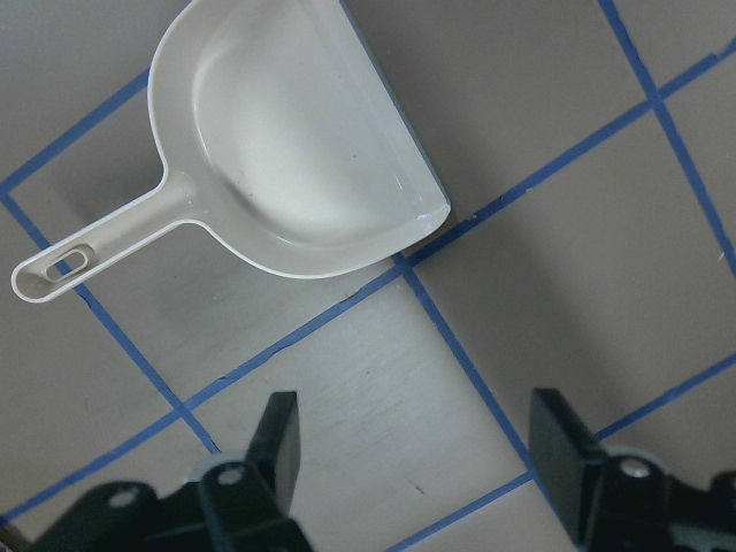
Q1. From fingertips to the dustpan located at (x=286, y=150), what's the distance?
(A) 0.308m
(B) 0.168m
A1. (A)

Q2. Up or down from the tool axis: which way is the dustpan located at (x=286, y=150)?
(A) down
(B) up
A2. (B)

